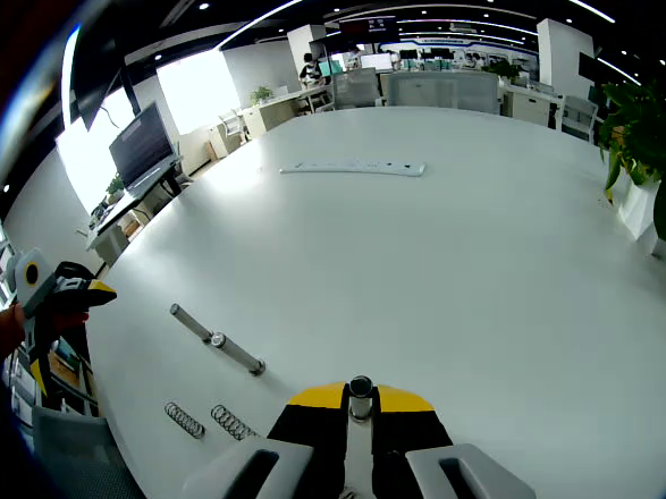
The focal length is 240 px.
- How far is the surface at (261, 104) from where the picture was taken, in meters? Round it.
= 3.18
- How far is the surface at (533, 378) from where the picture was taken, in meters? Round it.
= 0.11
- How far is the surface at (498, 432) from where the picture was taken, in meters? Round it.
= 0.10
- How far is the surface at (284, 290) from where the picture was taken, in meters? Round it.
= 0.24
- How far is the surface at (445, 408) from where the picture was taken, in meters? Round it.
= 0.13
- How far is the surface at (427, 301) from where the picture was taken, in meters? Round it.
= 0.19
